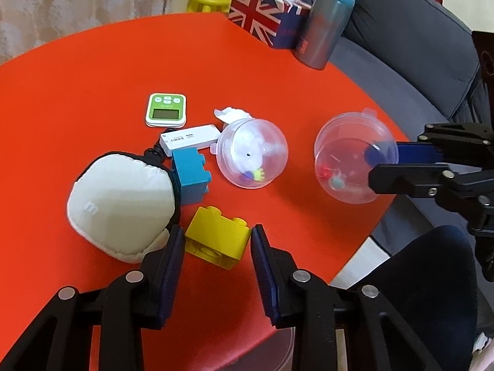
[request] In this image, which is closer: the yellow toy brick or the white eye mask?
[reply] the yellow toy brick
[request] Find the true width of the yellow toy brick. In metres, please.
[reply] 0.03 m
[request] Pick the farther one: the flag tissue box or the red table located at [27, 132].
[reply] the flag tissue box
